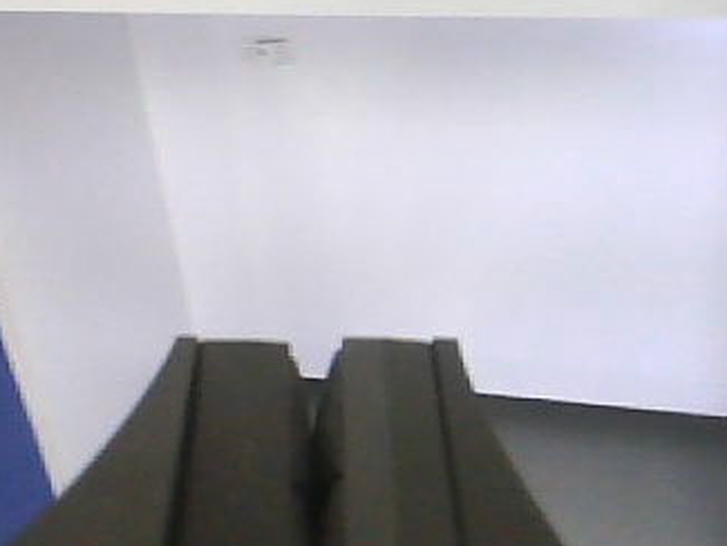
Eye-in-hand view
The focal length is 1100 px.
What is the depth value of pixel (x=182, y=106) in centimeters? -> 116.2 cm
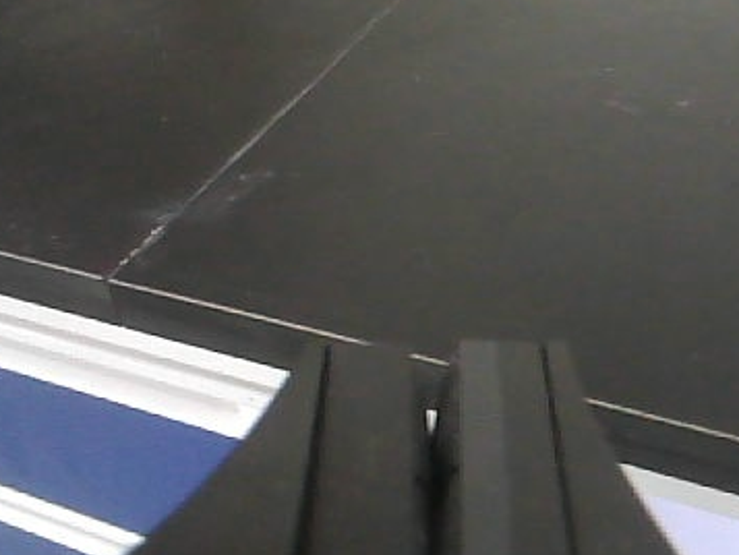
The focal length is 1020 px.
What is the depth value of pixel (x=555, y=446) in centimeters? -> 9.5 cm
